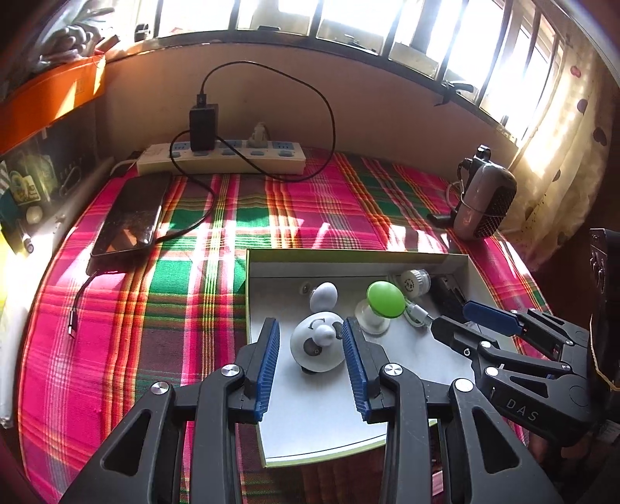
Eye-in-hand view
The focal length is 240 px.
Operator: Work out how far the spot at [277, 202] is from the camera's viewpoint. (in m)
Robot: 0.279m.
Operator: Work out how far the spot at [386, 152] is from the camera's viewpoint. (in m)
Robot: 0.457m.
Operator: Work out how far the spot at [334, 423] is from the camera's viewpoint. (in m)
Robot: 0.133m.
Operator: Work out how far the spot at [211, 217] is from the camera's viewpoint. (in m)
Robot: 0.241m.
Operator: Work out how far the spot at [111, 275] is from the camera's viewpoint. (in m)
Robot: 0.164m.
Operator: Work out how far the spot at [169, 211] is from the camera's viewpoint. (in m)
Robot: 0.236m.
